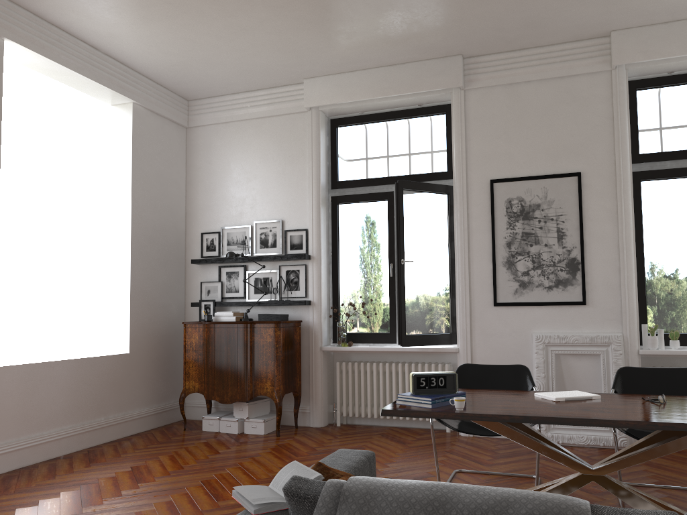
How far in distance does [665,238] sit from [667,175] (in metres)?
0.63

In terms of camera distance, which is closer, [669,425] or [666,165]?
[669,425]

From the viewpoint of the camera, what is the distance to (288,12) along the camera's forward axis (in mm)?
5355

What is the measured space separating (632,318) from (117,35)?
5.67 metres

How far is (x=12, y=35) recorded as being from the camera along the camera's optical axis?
511 centimetres

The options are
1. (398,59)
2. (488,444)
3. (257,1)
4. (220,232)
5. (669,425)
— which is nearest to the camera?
(669,425)

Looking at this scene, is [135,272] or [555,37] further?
[135,272]

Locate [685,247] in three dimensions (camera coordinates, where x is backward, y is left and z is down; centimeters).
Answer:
(-583, -336, -23)

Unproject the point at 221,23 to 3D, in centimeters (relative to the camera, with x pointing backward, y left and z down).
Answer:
(-555, 114, -230)

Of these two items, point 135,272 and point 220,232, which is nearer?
point 135,272

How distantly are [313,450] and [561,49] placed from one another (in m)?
4.68

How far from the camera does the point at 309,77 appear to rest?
6852 mm

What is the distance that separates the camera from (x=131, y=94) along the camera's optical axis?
21.5 feet

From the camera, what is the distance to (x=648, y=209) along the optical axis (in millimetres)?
5968

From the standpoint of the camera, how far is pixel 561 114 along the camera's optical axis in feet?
19.8

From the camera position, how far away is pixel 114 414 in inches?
243

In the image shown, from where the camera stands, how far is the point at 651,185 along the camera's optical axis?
597 cm

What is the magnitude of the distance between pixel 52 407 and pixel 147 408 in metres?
1.35

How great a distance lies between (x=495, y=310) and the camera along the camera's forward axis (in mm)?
6138

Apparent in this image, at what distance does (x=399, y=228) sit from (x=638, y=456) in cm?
348

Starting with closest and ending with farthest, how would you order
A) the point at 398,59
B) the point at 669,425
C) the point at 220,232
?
the point at 669,425
the point at 398,59
the point at 220,232

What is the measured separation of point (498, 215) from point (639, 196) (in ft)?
4.56

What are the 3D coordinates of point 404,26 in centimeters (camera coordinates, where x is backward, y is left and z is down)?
(-565, -58, -232)
